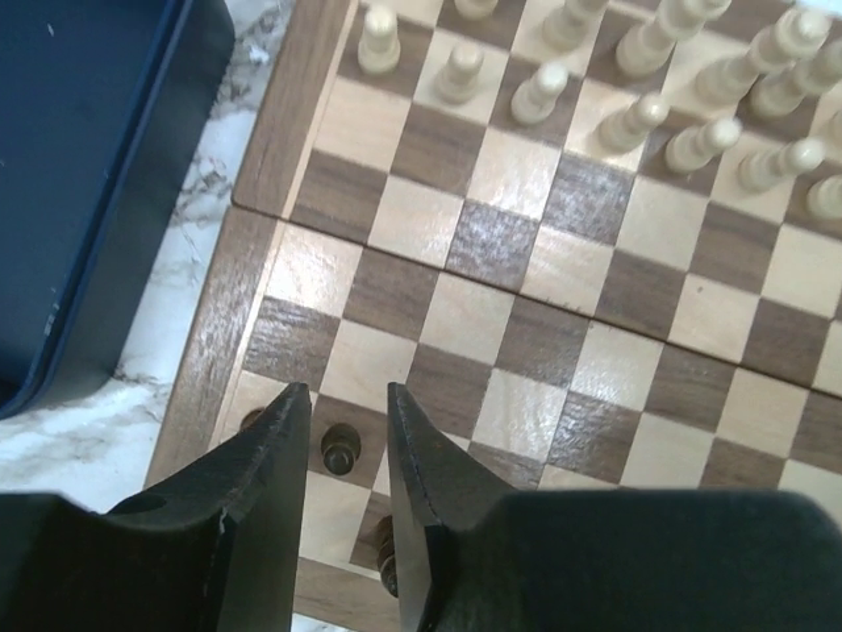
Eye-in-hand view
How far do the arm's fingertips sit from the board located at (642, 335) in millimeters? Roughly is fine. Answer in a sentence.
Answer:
The board located at (642, 335) sits 134 mm from the gripper's fingertips.
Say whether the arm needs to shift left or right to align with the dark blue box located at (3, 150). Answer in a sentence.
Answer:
The dark blue box is positioned to the gripper's left.
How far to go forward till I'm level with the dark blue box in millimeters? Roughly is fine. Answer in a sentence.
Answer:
The forward offset of the dark blue box from the gripper's fingertips along the gripper's pointing direction is 128 mm.
